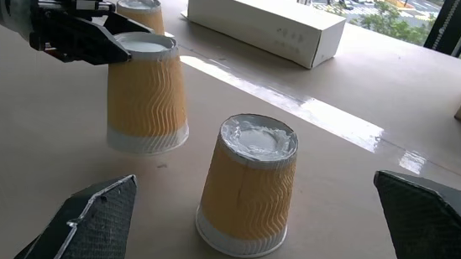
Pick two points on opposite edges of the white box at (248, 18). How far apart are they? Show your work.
True span ~ 28.0 cm
Edges: (189, 0), (337, 46)
Apparent span = sqrt((337 - 189)**2 + (46 - 0)**2) = 155 px
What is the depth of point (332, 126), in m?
0.388
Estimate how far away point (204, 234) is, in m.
0.250
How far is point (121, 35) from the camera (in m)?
0.280
